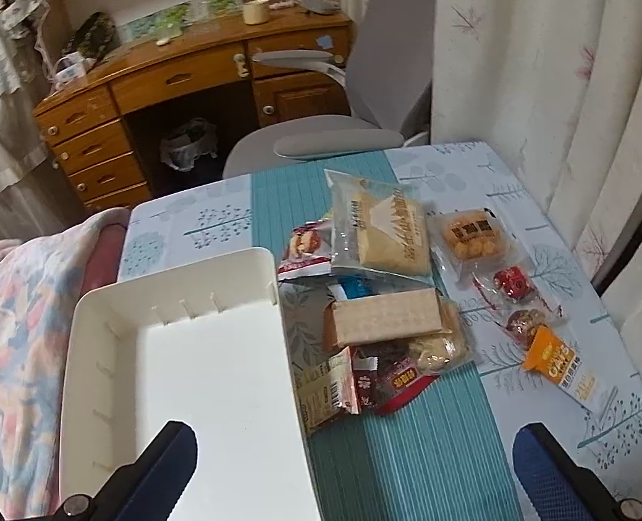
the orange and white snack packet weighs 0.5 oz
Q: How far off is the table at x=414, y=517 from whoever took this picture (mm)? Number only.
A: 284
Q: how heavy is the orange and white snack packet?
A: 0.5 oz
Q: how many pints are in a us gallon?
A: there are 8 us pints in a us gallon.
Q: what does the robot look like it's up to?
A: it looks like it's about to sort or pack the loose items into a container.
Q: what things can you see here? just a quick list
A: packaged snacks, white bin, tables, office chair, curtains, bed
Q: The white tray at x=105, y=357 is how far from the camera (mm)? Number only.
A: 400
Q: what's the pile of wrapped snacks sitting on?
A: a table with a patterned cloth
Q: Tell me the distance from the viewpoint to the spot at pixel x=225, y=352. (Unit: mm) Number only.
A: 418
